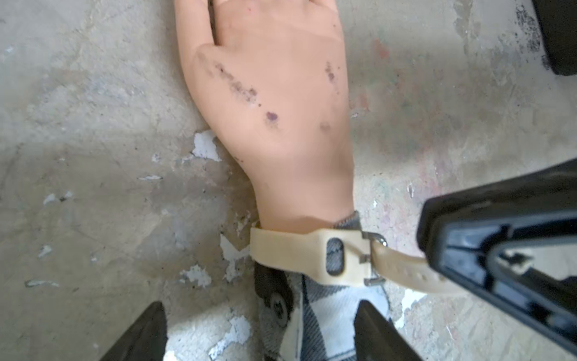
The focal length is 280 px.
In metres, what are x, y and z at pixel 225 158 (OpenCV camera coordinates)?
(-0.036, -0.012, 0.151)

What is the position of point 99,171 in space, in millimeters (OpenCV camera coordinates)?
(-88, -4, 121)

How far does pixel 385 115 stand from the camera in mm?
217

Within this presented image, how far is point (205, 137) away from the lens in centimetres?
14.7

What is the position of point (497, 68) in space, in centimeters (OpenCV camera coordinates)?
(21.9, -11.2, 30.6)

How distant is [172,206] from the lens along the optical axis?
0.136 meters

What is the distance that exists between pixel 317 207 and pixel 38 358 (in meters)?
0.128

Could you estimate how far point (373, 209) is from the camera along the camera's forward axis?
202 millimetres

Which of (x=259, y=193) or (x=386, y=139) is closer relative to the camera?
(x=259, y=193)

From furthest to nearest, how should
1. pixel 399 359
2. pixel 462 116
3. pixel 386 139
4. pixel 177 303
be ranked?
pixel 462 116 → pixel 386 139 → pixel 177 303 → pixel 399 359

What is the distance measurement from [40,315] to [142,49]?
121mm

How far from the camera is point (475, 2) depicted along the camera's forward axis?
0.301 meters

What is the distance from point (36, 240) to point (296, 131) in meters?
0.119

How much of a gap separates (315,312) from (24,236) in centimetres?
12.4

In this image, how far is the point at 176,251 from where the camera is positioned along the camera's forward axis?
13.5cm

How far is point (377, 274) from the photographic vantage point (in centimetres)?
11.8

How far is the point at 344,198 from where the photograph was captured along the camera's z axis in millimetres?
134

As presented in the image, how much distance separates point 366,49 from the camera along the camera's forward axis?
215 mm

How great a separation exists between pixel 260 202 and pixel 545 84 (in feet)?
1.352

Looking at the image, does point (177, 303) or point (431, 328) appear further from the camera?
point (431, 328)

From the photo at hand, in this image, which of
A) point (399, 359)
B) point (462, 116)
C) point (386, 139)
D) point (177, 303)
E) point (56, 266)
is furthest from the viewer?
point (462, 116)

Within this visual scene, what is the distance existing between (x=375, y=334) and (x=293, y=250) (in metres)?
0.041

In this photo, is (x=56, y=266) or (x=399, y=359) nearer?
(x=399, y=359)
